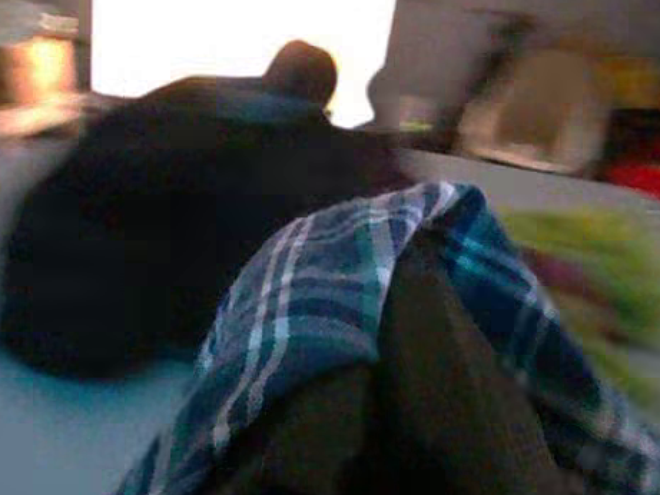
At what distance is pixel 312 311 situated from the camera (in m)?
0.073

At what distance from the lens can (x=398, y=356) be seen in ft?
0.224

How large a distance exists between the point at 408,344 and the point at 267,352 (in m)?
0.017

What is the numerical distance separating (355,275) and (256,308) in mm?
15

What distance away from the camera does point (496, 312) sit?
0.095 metres

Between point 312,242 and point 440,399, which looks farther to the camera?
point 312,242

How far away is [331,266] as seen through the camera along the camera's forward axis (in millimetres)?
84

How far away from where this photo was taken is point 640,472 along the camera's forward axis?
3.56 inches

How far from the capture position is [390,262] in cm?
8.0

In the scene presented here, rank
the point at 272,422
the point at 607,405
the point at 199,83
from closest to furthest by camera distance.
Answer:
the point at 272,422
the point at 607,405
the point at 199,83

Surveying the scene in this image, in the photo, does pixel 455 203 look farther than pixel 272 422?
Yes

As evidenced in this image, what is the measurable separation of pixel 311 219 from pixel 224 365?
0.138ft

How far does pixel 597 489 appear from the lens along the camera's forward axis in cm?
9.0

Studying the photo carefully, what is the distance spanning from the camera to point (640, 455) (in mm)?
91

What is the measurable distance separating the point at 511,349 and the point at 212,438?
0.169ft

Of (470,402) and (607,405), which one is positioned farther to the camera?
(607,405)

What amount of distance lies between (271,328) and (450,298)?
0.93 inches

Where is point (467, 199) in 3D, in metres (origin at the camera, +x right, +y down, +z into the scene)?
(0.022, -0.008, 0.095)

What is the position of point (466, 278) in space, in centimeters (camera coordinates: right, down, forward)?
(2.2, 0.5, 9.4)

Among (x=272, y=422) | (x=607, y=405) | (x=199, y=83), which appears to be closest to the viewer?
(x=272, y=422)

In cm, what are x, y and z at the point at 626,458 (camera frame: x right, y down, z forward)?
(4.5, 3.2, 9.0)

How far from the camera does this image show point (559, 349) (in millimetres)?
92

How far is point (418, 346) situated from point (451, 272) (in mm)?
28
